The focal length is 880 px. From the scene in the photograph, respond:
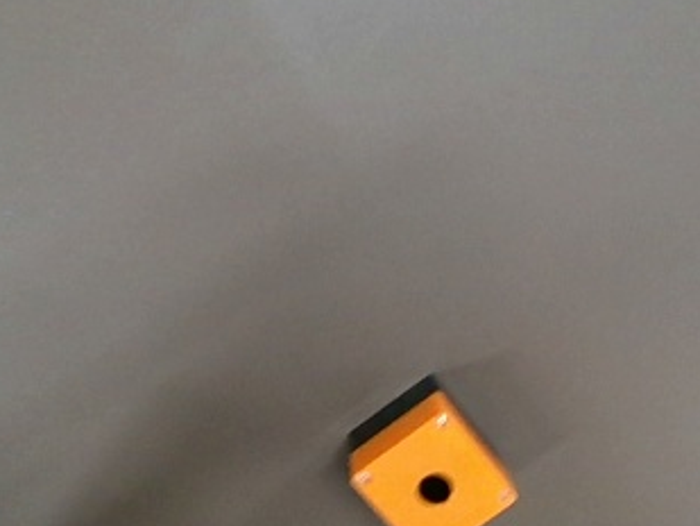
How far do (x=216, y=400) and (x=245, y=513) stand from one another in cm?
8.6

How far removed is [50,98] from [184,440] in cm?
23.3

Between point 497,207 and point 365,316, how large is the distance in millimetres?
109

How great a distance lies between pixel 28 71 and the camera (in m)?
0.524

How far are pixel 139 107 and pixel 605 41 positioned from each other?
283 mm

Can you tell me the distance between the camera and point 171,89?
0.529m

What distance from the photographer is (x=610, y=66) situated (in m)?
0.531

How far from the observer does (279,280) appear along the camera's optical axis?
22.03 inches

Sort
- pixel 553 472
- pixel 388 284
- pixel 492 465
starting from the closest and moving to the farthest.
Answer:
pixel 492 465, pixel 388 284, pixel 553 472

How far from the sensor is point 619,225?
1.825 feet

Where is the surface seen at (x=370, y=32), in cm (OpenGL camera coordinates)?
(1.2, 13.5, -52.2)

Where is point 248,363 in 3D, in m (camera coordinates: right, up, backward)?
(-0.066, -0.066, -0.573)

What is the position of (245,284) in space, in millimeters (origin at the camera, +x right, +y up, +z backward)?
(-66, -14, -560)

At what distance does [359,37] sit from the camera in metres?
0.523

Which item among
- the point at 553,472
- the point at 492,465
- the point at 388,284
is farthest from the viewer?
the point at 553,472

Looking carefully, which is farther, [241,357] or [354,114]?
[241,357]

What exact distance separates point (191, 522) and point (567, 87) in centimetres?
38.0

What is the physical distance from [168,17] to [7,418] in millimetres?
279

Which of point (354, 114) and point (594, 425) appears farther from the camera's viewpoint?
point (594, 425)

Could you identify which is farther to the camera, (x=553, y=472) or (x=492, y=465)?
(x=553, y=472)

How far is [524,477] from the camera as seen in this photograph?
60.0 cm

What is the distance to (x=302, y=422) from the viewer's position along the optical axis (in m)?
0.585

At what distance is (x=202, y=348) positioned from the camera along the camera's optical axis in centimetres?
57.0
